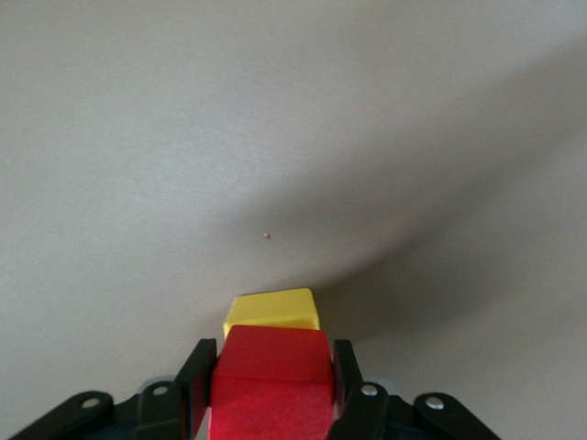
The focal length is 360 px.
Query: From the viewpoint of this shot, is the spot at x=140, y=27 under 460 millimetres away?
Result: yes
Query: Which has the larger depth value, the yellow block seen at x=271, y=310 or the deep red block seen at x=273, y=380?
Result: the yellow block
Query: What's the camera's distance to the spot at x=81, y=381?
Result: 238 millimetres
Query: Could you tell me how far apart the deep red block seen at x=273, y=380 and the yellow block seen at x=271, y=310 really are?
Result: 69 millimetres
